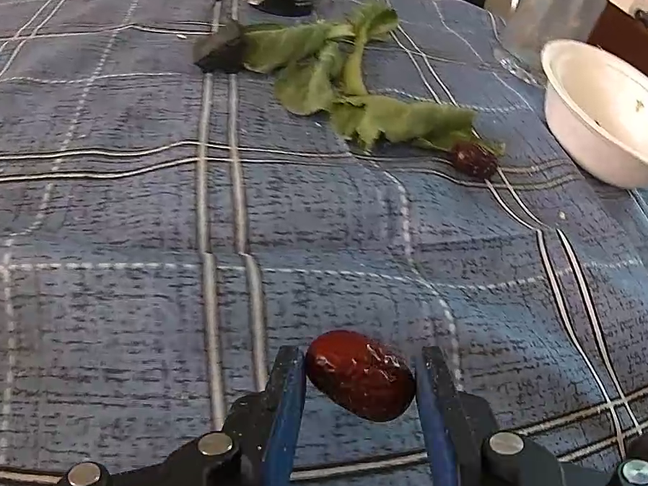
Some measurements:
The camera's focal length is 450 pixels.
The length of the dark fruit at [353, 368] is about 0.032 m.
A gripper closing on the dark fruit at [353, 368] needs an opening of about 0.021 m.
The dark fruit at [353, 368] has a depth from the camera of 0.117 m.
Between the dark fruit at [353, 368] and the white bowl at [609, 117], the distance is 0.337 m.
